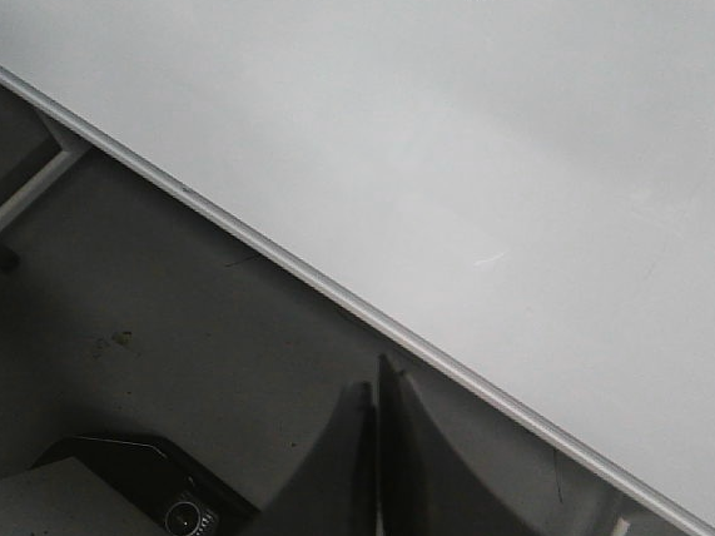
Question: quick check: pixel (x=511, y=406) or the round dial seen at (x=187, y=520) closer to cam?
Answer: Pixel (x=511, y=406) is in front.

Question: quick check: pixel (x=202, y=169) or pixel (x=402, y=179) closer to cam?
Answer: Pixel (x=402, y=179) is in front.

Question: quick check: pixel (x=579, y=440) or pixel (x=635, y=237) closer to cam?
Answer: Pixel (x=635, y=237) is in front.

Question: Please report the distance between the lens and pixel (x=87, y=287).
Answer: About 42.7in from the camera.

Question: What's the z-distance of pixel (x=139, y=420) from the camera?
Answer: I'd estimate 40.4in.

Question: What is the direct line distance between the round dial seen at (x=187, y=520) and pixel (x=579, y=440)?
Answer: Best guess: 23.8in.

